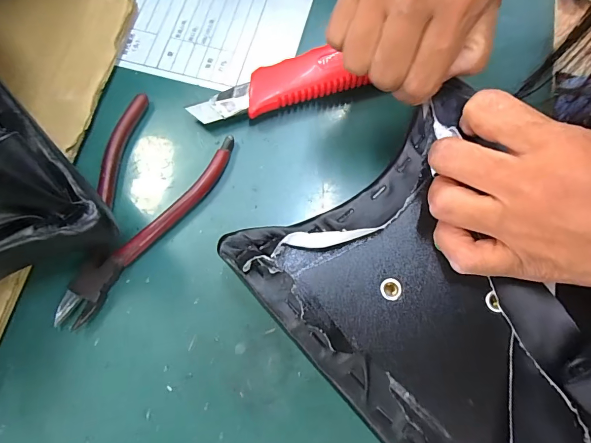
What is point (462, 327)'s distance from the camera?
0.183m

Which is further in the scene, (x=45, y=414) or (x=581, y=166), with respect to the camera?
(x=45, y=414)

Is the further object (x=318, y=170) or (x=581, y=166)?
(x=318, y=170)

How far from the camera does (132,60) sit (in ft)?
0.913

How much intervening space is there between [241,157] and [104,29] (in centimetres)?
14.2

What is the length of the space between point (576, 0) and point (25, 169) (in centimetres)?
81.8

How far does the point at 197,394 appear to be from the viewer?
0.711 feet

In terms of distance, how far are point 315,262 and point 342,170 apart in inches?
3.53

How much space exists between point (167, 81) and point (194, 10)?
0.065m

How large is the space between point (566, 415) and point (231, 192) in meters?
0.216

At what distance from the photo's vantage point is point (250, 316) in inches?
8.97

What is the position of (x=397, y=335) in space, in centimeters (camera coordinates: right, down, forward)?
(5.0, 5.6, 18.1)

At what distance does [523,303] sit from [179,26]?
0.974 feet

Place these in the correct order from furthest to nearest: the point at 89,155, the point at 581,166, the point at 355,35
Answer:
the point at 89,155 > the point at 355,35 > the point at 581,166

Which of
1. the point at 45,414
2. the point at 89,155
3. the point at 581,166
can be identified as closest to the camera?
the point at 581,166

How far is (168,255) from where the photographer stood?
9.40 inches

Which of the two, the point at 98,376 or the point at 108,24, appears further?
the point at 108,24

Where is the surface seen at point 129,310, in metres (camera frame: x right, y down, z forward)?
(-0.103, 0.055, 0.230)

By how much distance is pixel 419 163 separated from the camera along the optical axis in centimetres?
20.5

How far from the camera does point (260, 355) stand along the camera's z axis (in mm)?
223

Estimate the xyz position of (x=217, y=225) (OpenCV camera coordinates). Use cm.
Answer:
(-5.1, 0.2, 24.4)

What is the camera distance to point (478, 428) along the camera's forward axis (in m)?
0.170

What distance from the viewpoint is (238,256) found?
0.190 metres
